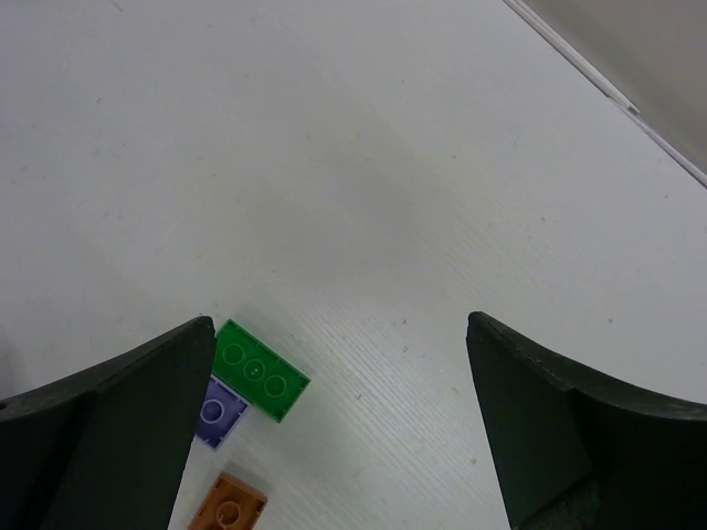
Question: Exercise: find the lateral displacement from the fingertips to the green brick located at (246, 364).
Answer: left by 6.1 centimetres

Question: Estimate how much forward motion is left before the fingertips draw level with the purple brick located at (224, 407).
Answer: approximately 1.7 centimetres

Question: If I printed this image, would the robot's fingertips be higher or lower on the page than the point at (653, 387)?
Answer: higher

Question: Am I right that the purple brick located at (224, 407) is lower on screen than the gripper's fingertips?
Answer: yes

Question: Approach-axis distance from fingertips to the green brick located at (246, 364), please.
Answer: approximately 4.4 centimetres

